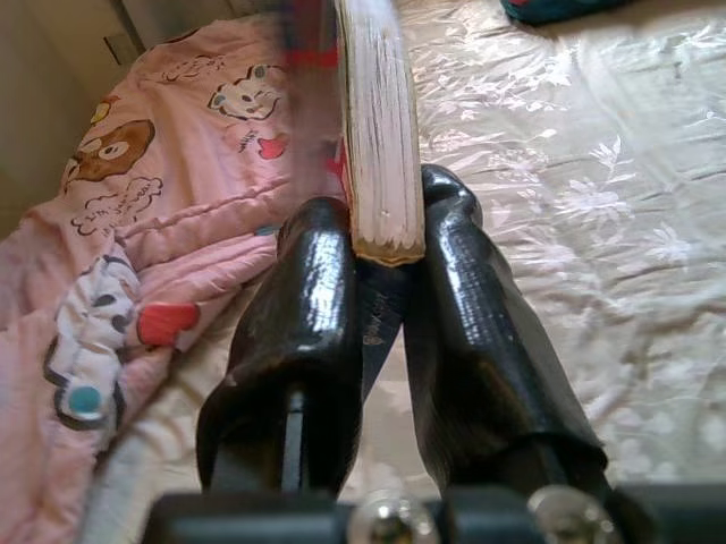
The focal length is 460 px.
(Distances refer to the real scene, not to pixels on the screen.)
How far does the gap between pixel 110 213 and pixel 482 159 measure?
0.578m

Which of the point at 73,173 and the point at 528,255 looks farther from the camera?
the point at 73,173

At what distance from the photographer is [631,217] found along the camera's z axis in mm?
541

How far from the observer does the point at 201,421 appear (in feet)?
0.238

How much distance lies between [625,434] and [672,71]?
637 mm

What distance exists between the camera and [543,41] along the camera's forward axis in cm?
86.5

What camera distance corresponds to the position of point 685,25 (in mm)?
799

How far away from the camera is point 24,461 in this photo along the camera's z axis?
40.0cm

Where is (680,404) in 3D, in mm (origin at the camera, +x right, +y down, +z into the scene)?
(280, 118, 388)

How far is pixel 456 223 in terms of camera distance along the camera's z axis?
0.072 meters

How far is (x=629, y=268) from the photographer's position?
49.2 cm

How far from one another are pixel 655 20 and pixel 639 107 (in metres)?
0.291

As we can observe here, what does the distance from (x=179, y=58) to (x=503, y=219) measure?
889mm

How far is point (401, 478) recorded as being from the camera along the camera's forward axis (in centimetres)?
38.8

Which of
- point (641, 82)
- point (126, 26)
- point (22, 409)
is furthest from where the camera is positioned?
point (126, 26)

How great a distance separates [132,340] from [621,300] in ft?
1.691

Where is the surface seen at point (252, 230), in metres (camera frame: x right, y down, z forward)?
(-0.140, -0.050, 0.599)

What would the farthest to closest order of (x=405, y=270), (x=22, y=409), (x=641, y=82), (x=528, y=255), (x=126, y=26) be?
(x=126, y=26), (x=641, y=82), (x=528, y=255), (x=22, y=409), (x=405, y=270)

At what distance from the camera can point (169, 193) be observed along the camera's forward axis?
0.705 meters

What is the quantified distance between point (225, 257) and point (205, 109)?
1.505 feet

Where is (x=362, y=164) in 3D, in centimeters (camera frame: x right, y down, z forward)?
(0.1, -1.6, 7.0)

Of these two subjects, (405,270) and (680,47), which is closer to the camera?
(405,270)

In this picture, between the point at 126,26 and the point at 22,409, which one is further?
the point at 126,26
